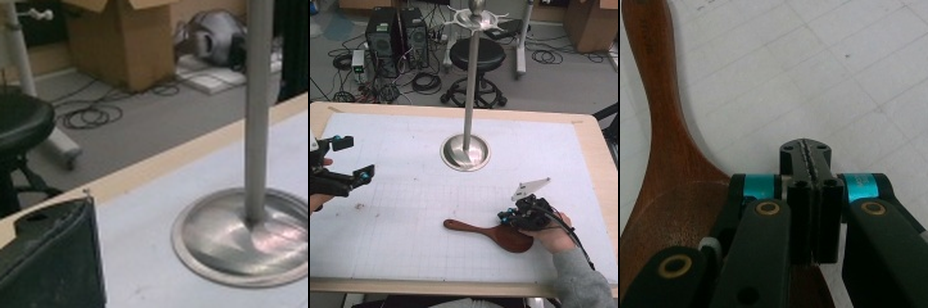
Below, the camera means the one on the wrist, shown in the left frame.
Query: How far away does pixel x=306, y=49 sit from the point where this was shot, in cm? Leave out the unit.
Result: 153.7
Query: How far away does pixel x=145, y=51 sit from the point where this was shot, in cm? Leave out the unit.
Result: 253.2
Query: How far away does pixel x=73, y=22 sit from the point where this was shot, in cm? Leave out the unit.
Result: 272.4
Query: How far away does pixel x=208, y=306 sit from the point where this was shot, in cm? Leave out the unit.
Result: 36.1
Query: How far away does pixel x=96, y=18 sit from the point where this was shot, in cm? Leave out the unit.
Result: 253.6
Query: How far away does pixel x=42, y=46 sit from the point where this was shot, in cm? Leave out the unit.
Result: 277.9
